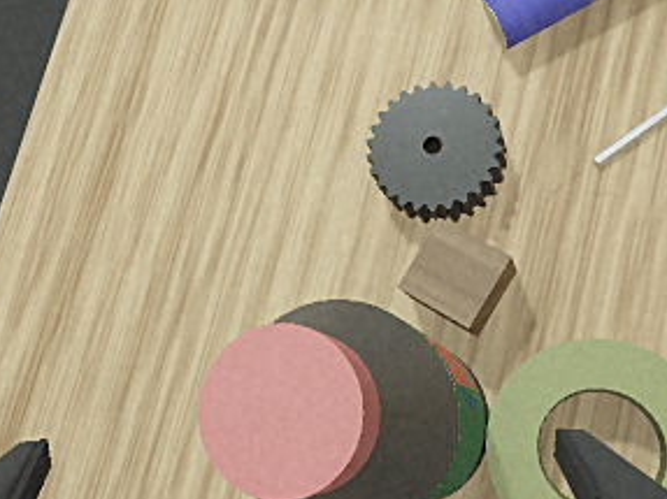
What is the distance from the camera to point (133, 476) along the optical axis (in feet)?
0.900

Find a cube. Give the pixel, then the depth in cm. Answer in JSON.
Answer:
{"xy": [458, 277], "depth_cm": 23.6}

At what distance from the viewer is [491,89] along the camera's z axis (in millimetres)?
269

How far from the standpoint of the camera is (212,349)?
27.6 cm

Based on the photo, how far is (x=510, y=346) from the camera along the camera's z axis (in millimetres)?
251

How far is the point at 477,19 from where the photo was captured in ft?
0.903

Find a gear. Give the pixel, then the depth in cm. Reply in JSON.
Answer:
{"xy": [445, 172], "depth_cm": 25.0}

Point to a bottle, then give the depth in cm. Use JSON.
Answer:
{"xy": [331, 416], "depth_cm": 14.0}
